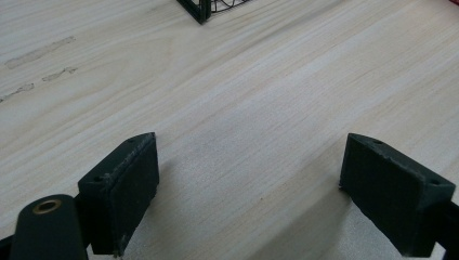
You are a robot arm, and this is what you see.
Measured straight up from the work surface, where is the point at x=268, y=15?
It's 0.000 m up.
